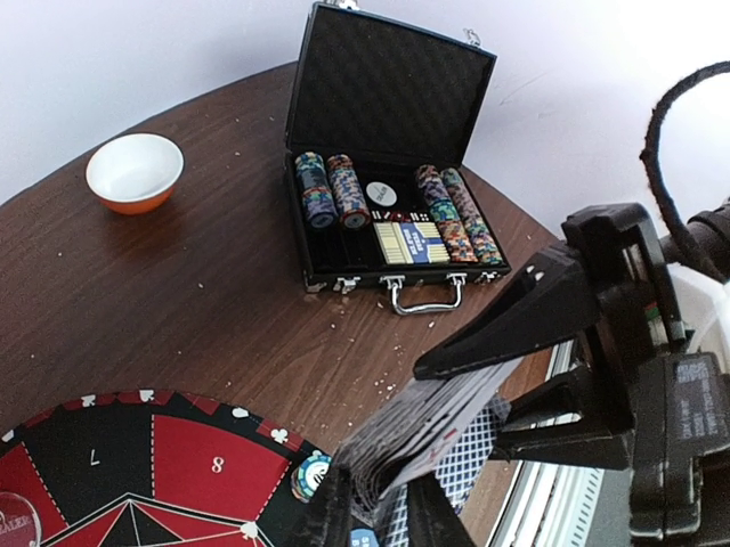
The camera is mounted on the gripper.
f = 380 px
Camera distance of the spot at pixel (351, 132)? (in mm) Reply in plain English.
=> The spot at pixel (351, 132) lies at roughly 520 mm from the camera.
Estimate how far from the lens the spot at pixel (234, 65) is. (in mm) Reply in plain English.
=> From where the picture was taken, the spot at pixel (234, 65) is about 576 mm away.
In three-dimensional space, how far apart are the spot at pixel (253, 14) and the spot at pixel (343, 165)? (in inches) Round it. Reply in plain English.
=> The actual distance between the spot at pixel (253, 14) and the spot at pixel (343, 165) is close to 14 in.
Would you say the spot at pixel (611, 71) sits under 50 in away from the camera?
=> Yes
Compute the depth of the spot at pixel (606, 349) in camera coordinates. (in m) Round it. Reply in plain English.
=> The z-distance from the camera to the spot at pixel (606, 349) is 0.12 m.
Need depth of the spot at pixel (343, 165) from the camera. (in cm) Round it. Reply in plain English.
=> The distance between the lens and the spot at pixel (343, 165) is 50 cm.
